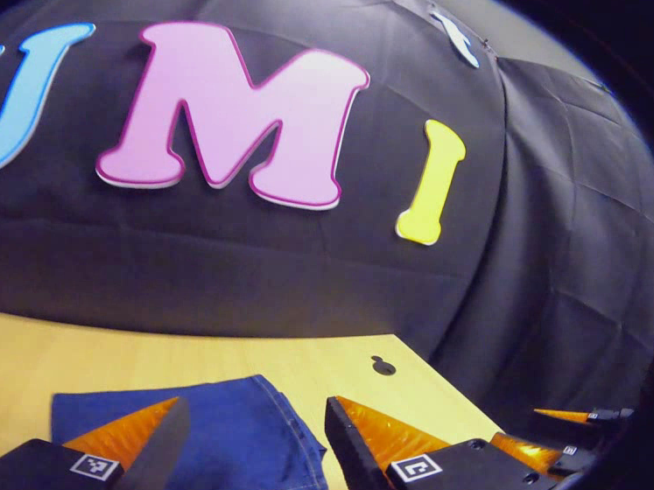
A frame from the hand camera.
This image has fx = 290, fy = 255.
Operator: What depth does the camera see the dark blue jeans at 217,434 at?
Robot: 256 mm
Operator: Which sits further from the lens, the spot at pixel 318,476 or the spot at pixel 108,178?
Robot: the spot at pixel 108,178
Operator: From where the camera sits, does the spot at pixel 82,273 lie nearer than the spot at pixel 83,408? (Y/N)
Robot: N
Operator: For the log: distance between the dark blue jeans at 217,434 and the spot at pixel 108,178?
Robot: 411 mm
Operator: Say whether the spot at pixel 460,220 is located less than 1000 mm from the camera that shot this. (Y/N)
Robot: Y
